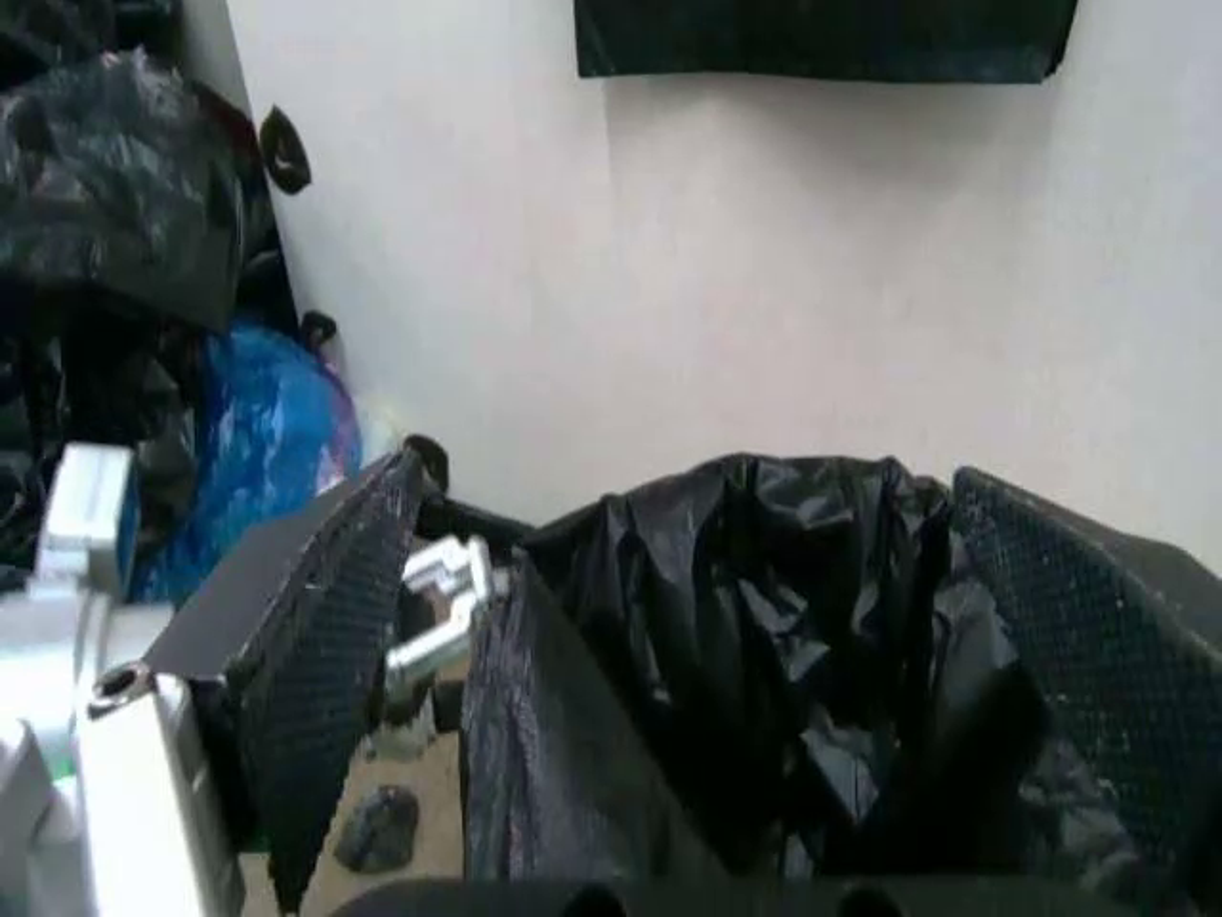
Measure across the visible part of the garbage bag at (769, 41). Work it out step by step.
Actual size: about 29.7 cm
Endpoints: (577, 41), (1066, 41)
Size in pixels = 1066 - 577 = 489 px
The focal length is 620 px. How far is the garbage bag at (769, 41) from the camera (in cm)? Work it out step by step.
Distance from the camera = focal length * actual size / size in pixels = 620 * 29.7 / 489 = 37.7 cm
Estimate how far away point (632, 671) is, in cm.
30.1
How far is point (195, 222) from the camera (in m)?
0.581
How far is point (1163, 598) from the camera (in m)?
0.074
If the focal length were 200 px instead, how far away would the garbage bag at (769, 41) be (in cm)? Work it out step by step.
Distance from the camera = focal length * actual size / size in pixels = 200 * 29.7 / 489 = 12.1 cm
